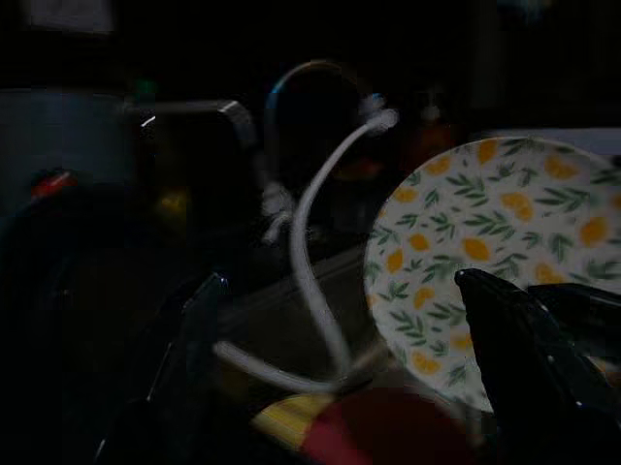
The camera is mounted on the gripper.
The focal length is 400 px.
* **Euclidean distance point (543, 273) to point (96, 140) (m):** 0.362
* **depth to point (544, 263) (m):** 0.271
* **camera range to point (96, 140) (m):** 0.333
